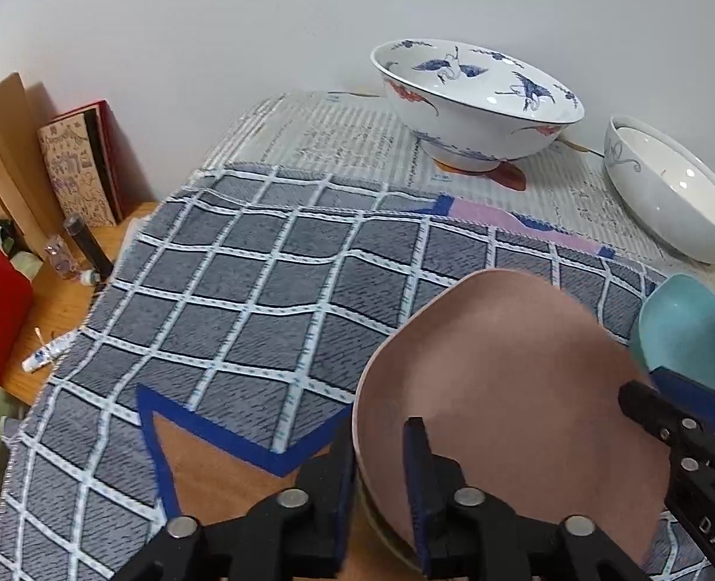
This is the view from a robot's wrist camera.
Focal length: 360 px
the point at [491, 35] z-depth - 295 mm
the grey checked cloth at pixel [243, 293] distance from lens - 194 mm
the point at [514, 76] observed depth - 295 mm
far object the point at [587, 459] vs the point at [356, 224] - the point at [356, 224]
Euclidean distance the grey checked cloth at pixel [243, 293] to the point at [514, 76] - 325 mm
